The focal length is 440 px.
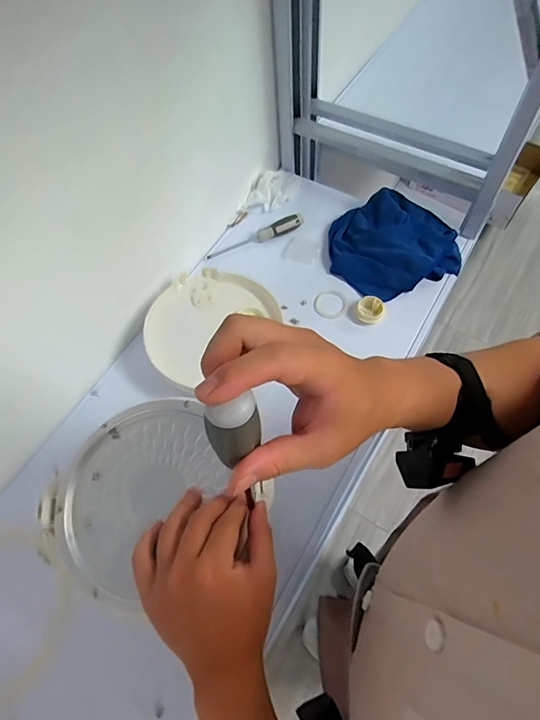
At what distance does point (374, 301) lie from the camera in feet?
2.33

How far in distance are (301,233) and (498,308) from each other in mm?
1465

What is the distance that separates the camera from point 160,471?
0.45 meters

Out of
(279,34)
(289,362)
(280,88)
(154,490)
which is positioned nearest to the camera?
(289,362)

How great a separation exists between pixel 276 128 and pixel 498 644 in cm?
83.8

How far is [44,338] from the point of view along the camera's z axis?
77.0 cm

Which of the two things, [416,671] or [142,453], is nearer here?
[416,671]

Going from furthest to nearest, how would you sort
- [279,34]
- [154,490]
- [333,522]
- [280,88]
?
[333,522]
[280,88]
[279,34]
[154,490]

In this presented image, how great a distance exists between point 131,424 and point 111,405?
0.24m

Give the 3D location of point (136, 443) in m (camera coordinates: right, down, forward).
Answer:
(-0.134, 0.082, 0.451)

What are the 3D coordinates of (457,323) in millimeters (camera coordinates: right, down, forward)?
(824, -167, 1920)

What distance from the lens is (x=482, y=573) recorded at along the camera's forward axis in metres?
0.27

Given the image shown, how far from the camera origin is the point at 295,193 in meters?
0.85

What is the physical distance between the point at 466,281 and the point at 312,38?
1.49 meters

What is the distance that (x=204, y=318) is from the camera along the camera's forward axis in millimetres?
706

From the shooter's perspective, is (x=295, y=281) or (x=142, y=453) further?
(x=295, y=281)

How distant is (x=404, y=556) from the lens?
363 mm

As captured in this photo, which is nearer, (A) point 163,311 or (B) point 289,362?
(B) point 289,362

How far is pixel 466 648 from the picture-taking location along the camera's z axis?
0.807ft

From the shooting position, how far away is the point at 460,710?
0.753 ft

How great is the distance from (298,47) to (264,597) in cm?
79.5

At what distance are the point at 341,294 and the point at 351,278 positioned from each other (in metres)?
0.03

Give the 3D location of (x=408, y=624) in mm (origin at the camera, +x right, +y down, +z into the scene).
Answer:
(94, 176, 307)
